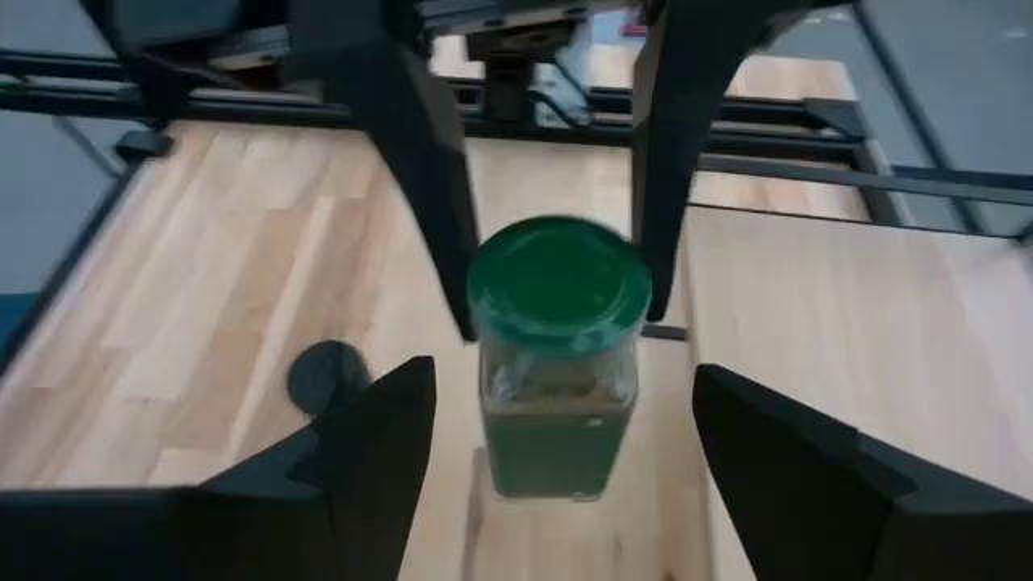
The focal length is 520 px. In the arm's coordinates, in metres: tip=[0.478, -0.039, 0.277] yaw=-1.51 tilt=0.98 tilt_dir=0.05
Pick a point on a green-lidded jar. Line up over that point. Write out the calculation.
Green-lidded jar: pixel (557, 283)
Spot straight below the gripper: (555, 450)
Offset right in the image ≈ -0.001 m
Offset up in the image ≈ 0.026 m
Image right, in the arm's axes = (cos(yaw), sin(yaw)) = (cos(-1.51), sin(-1.51)) = (0.061, -0.998)
Image up, in the arm's axes = (-sin(yaw), cos(yaw)) = (0.998, 0.061)
Move = offset right × image right + offset up × image up = -0.001 × (0.061, -0.998) + 0.026 × (0.998, 0.061) = (0.026, 0.003) m
New position = tip + move = (0.478, -0.039) + (0.026, 0.003) = (0.504, -0.036) m
Length of the move = √(0.026² + 0.003²) = 0.026 m
Lined up to begin with (within 0.02 m)? 0.026 ≥ 0.02, so no
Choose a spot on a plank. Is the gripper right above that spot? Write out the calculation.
Plank: pixel (869, 317)
Spot straight below the gripper: (555, 450)
Offset right in the image ≈ 0.179 m
Offset up in the image ≈ 0.104 m
Image right, in the arm's axes = (cos(yaw), sin(yaw)) = (cos(-1.51), sin(-1.51)) = (0.061, -0.998)
Image up, in the arm's axes = (-sin(yaw), cos(yaw)) = (0.998, 0.061)
Move = offset right × image right + offset up × image up = 0.179 × (0.061, -0.998) + 0.104 × (0.998, 0.061) = (0.115, -0.172) m
New position = tip + move = (0.478, -0.039) + (0.115, -0.172) = (0.593, -0.211) m
Length of the move = √(0.115² + (-0.172)²) = 0.207 m
Lined up (within 0.02 m)? 0.207 ≥ 0.02, so no
